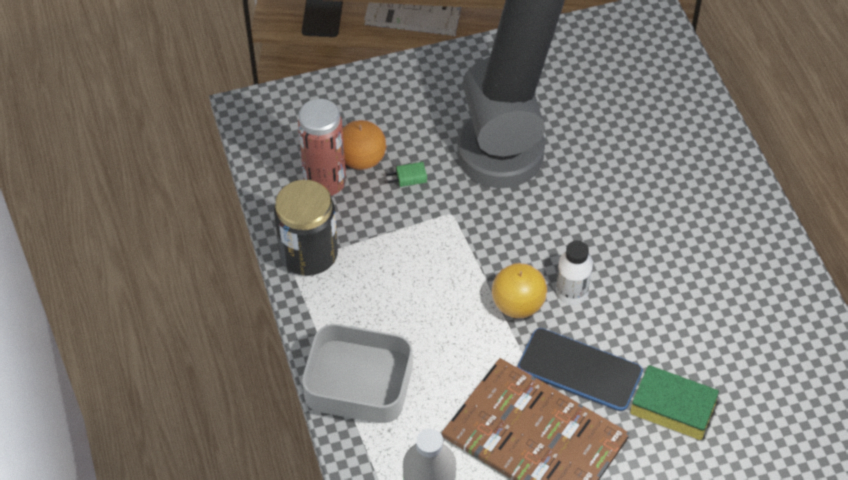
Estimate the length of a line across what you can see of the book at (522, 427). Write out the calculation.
Physical span ≈ 19.7 cm
Edge pixels: (469, 396), (602, 474)
Apparent span = √((602 − 469)² + (474 − 396)²) = 154 px
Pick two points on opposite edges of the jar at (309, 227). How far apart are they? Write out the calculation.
Physical span ≈ 7.8 cm
Edge pixels: (276, 230), (335, 225)
Apparent span = √((335 − 276)² + (230 − 225)²) = 59 px
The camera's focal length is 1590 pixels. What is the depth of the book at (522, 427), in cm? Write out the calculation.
Distance from the camera = focal length × physical span ÷ apparent span = 1590 × 19.7 ÷ 154 = 203.4 cm
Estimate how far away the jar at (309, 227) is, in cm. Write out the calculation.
Distance from the camera = focal length × physical span ÷ apparent span = 1590 × 7.8 ÷ 59 = 210.2 cm
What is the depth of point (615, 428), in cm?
202.0
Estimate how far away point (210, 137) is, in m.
3.380
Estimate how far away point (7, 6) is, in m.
3.605
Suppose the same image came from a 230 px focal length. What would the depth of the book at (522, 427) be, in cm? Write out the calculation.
Distance from the camera = focal length × physical span ÷ apparent span = 230 × 19.7 ÷ 154 = 29.4 cm
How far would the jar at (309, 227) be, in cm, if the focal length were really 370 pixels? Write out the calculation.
Distance from the camera = focal length × physical span ÷ apparent span = 370 × 7.8 ÷ 59 = 48.9 cm
